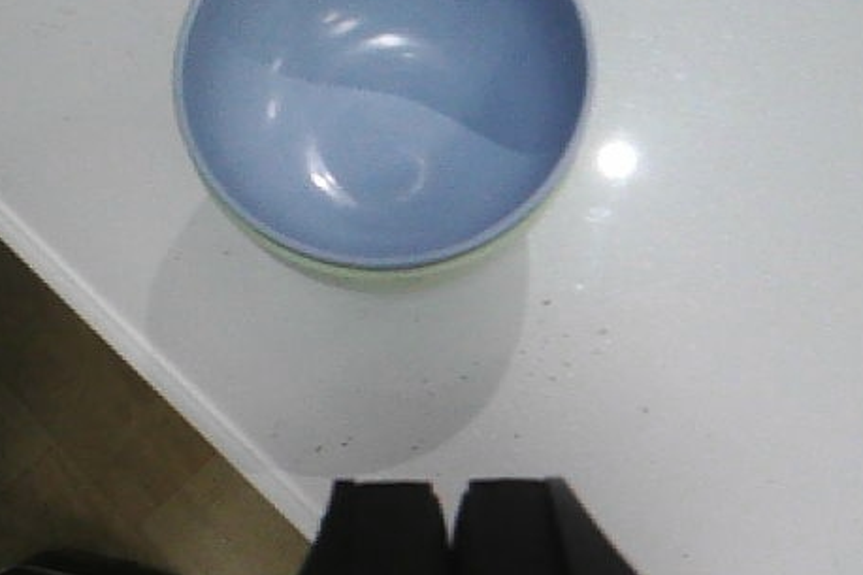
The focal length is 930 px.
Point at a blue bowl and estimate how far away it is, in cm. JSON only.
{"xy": [383, 53], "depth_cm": 35.1}
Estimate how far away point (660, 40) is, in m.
0.394
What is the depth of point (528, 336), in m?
0.342
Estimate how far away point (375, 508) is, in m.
0.104
